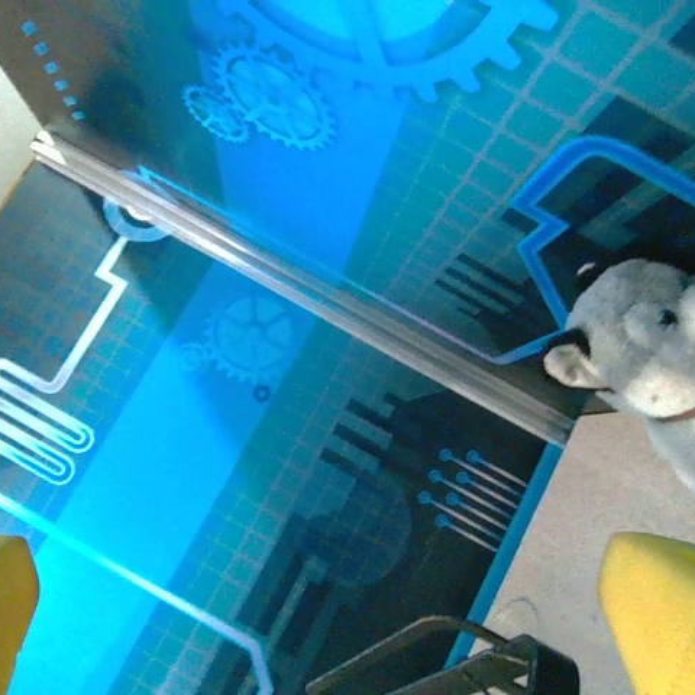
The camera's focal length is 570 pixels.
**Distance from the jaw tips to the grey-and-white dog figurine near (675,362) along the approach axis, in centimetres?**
roughly 26 centimetres

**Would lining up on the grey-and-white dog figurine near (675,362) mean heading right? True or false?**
true

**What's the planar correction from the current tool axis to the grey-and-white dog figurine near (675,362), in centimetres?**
right: 24 centimetres / down: 10 centimetres

